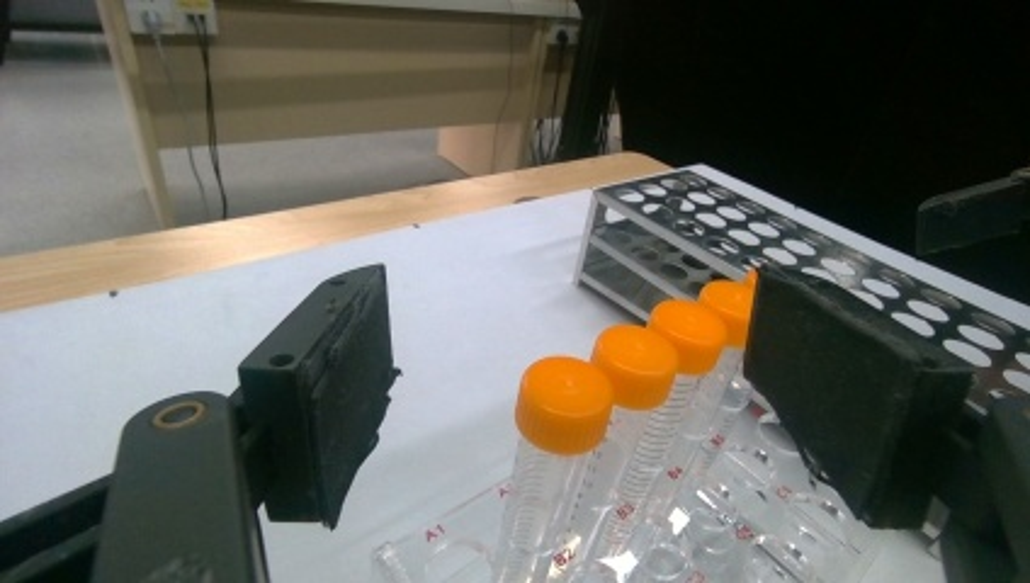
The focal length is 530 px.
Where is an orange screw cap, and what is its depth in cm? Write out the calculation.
Position in the image: (683, 321)
Opposite edges: (670, 299), (713, 364)
Span in the image = sqrt((713 - 670)^2 + (364 - 299)^2) = 78 px
True span: about 2.1 cm
Depth = focal length * true span / span in the image = 530 * 2.1 / 78 = 14.3 cm
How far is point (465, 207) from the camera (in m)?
0.51
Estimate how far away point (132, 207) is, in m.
1.73
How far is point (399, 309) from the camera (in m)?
0.33
